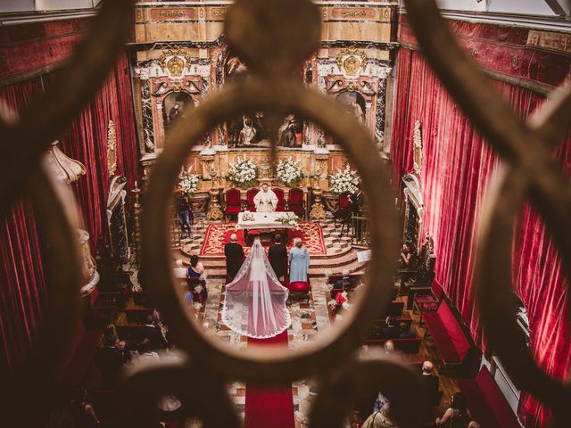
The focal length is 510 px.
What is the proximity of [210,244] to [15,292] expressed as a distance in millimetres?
7852

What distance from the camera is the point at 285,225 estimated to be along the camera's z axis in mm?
14633

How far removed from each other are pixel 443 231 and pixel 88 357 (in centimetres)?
735

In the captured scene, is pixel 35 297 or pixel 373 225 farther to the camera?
pixel 35 297

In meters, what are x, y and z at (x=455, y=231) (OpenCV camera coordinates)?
(3.32, 0.34, 10.02)

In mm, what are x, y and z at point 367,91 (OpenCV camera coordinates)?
(2578, -3873, 16188)

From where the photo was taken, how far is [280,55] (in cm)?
72

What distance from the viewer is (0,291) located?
689cm

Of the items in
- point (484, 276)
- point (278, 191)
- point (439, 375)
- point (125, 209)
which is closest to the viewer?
point (484, 276)

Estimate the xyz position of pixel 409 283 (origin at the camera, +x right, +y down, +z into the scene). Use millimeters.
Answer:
(2954, 1653, 12258)

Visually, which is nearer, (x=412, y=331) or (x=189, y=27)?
(x=412, y=331)

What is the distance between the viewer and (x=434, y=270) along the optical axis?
11.6 m

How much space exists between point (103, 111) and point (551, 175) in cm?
1273

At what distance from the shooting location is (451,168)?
33.6 feet

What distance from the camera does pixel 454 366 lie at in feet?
30.1

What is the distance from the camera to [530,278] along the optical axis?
7262 mm

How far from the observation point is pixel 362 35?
15.8 meters

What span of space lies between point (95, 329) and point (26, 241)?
3002 millimetres

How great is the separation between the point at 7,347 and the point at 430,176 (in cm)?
902

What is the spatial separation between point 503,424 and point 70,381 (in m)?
6.60

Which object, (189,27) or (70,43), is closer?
(70,43)

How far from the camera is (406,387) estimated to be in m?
0.85

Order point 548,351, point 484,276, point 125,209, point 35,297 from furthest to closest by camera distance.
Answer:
point 125,209, point 35,297, point 548,351, point 484,276
